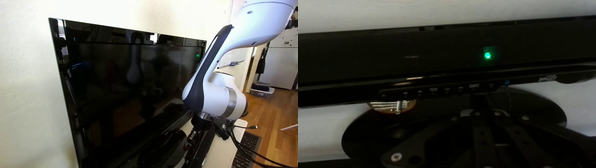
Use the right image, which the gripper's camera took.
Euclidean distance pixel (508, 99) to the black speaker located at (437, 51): 16.1 cm
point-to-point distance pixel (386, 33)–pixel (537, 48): 15.4 cm
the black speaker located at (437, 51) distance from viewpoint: 16.6 cm
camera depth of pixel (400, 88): 15.5 cm
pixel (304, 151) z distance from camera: 29.2 cm
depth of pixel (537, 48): 17.3 cm
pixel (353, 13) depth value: 19.0 cm
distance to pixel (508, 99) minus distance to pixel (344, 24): 7.8 cm
